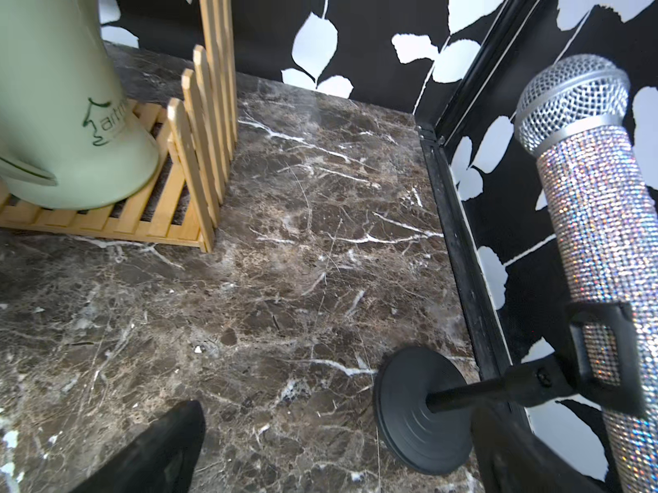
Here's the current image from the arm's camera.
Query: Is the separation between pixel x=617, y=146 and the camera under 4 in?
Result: no
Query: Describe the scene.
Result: A dark brown marbled surface with pale veins sits in front of black walls patterned with white leaves. A light green container rests on a slatted wooden rack at the upper left, and a sparkly microphone on a black stand is on the right. Dark gripper fingers show at the bottom edge.
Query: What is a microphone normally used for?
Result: It picks up sound, such as a voice, so it can be amplified or recorded.
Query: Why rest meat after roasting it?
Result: Resting helps the meat hold on to its juices when it is cut.
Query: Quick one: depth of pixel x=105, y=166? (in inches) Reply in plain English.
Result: Measured from the camera, pixel x=105, y=166 is 11.1 in away.
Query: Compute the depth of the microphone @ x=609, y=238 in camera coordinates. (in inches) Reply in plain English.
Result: In camera coordinates, the microphone @ x=609, y=238 has a depth of 5.1 in.
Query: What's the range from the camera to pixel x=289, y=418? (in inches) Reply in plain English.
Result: From the look of it, pixel x=289, y=418 is 10.3 in from the camera.
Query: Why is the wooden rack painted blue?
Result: The wooden rack isn't blue; it has a light, natural wood color.
